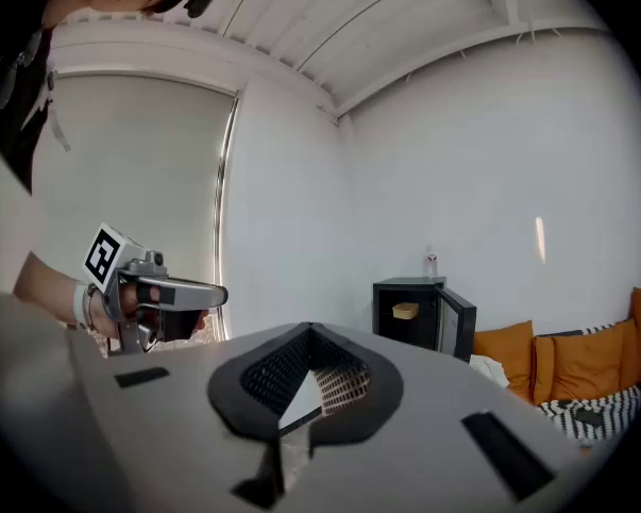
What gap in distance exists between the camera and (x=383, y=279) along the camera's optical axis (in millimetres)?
1251

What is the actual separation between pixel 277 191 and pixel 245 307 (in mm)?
699

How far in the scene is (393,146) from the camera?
111.6cm

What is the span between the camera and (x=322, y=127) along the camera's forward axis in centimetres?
128.7

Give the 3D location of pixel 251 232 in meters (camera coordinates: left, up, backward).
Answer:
(0.367, 0.126, -0.802)

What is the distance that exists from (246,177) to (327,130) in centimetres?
108.6

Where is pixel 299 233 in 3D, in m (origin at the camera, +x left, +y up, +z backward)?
(0.136, 0.147, -1.013)

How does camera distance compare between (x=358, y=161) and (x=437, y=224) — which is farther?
(x=358, y=161)

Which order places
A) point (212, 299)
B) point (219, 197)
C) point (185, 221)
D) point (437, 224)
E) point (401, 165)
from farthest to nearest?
point (401, 165), point (437, 224), point (219, 197), point (185, 221), point (212, 299)

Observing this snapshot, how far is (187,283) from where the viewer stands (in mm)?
152

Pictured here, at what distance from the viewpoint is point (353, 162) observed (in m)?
1.375

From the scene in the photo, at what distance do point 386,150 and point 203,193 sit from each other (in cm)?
143.5

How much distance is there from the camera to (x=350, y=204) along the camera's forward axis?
1410 millimetres

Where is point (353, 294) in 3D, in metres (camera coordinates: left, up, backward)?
(-0.280, -0.321, -1.335)

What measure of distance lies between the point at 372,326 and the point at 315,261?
719 mm

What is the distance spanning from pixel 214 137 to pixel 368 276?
5.125 ft

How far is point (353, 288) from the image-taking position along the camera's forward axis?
1.341m

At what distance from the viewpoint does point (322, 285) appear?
3.647 ft

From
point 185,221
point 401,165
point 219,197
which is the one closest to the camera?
point 185,221

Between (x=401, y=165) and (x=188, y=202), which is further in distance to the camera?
(x=401, y=165)

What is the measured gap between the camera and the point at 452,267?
2.886 feet

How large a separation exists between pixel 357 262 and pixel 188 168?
55.67 inches

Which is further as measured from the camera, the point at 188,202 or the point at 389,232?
the point at 389,232
